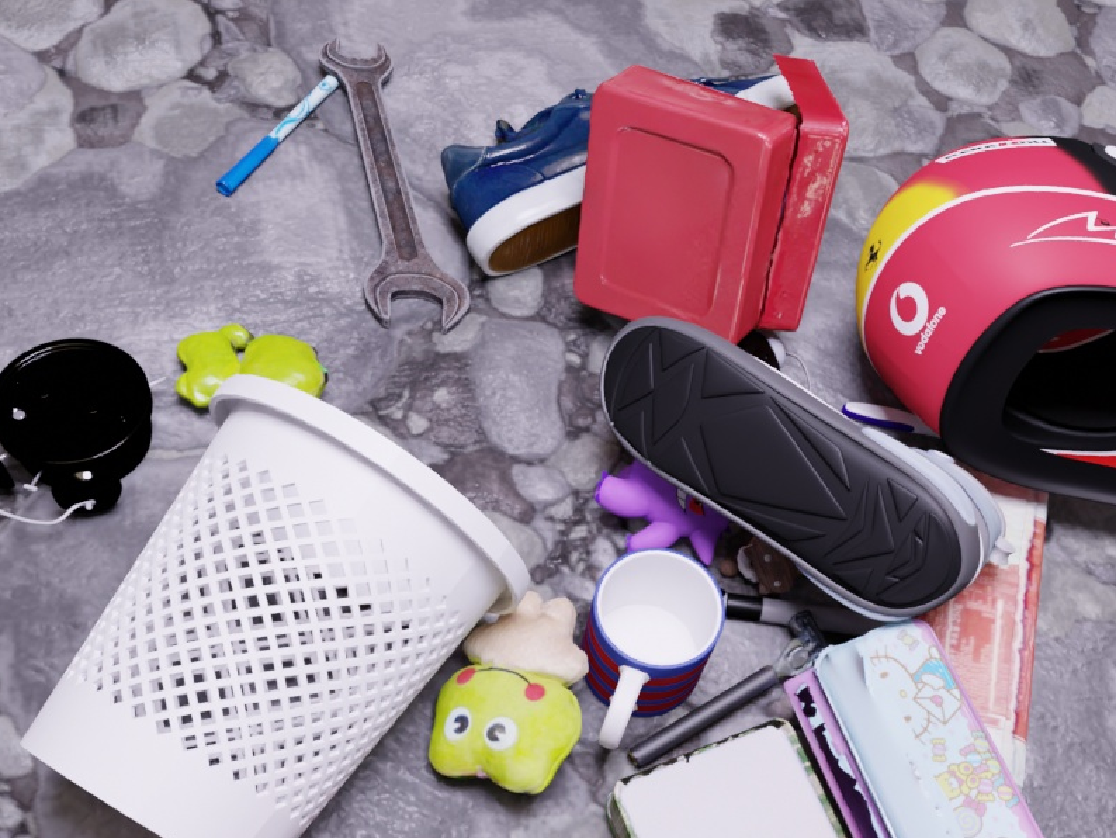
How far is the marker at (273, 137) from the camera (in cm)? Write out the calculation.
Opposite edges: (218, 193), (335, 77)
Real size across the line of sight ≈ 12.0 cm
Apparent size = √((335 − 218)² + (193 − 77)²) = 165 px
Focal length ≈ 1290 px
Depth = focal length × real size / apparent size = 1290 × 12.0 / 165 = 93.8 cm
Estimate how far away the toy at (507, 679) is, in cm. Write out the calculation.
Opposite edges: (531, 590), (529, 795)
Real size across the line of sight ≈ 11.6 cm
Apparent size = √((531 − 529)² + (795 − 590)²) = 205 px
Depth = focal length × real size / apparent size = 1290 × 11.6 / 205 = 73.0 cm
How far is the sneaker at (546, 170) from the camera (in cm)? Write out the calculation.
Opposite edges: (455, 215), (787, 82)
Real size across the line of sight ≈ 26.0 cm
Apparent size = √((787 − 455)² + (215 − 82)²) = 358 px
Depth = focal length × real size / apparent size = 1290 × 26.0 / 358 = 93.7 cm
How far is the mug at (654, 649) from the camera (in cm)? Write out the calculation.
Opposite edges: (677, 551), (610, 750)
Real size across the line of sight ≈ 12.0 cm
Apparent size = √((677 − 610)² + (750 − 551)²) = 210 px
Depth = focal length × real size / apparent size = 1290 × 12.0 / 210 = 73.7 cm
